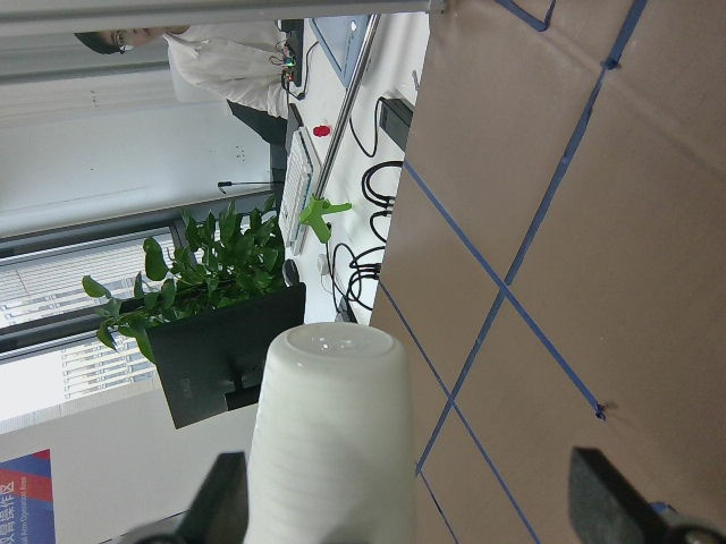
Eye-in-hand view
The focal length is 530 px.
Query: the depth at point (601, 317) in m?
Result: 0.455
Query: From the camera, how far is point (214, 410) in m?
Result: 1.323
Query: How far away from the viewer does point (633, 129) sit in m?
Result: 0.383
